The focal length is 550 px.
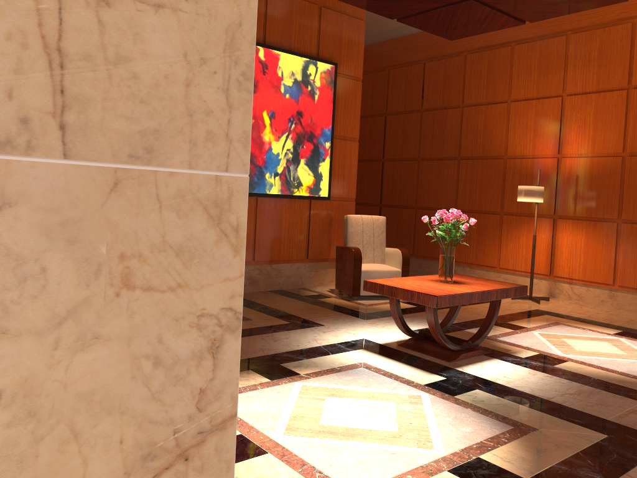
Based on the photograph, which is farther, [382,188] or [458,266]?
[382,188]

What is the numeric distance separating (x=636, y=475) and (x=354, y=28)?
6.05 m

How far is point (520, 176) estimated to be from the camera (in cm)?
767

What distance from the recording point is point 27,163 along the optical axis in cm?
64

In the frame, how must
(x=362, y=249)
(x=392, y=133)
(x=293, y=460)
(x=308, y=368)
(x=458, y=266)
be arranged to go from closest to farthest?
(x=293, y=460)
(x=308, y=368)
(x=362, y=249)
(x=458, y=266)
(x=392, y=133)

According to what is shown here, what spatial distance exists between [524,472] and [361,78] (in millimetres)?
5779

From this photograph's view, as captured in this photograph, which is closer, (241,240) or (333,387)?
(241,240)

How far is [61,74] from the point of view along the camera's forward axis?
2.16ft

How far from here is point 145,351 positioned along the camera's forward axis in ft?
2.45

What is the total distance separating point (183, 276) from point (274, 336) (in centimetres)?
387

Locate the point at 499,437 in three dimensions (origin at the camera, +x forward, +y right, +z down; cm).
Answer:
(279, 92, 112)

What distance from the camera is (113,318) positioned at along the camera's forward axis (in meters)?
0.72

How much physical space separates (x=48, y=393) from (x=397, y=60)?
374 inches

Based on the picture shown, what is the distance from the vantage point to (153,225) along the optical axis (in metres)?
0.74

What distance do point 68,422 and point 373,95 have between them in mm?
9659

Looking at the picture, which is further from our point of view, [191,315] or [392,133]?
[392,133]

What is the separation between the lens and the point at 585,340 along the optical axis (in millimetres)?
4997

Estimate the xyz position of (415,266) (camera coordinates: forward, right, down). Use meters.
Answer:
(9.17, 1.62, 0.83)

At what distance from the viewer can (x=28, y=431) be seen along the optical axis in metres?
0.66

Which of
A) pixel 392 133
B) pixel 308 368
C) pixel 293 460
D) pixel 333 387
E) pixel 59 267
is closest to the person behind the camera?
pixel 59 267

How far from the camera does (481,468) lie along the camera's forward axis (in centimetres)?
245

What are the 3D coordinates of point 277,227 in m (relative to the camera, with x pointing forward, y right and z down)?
(6.63, -0.50, 0.13)

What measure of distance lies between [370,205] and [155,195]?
931 centimetres
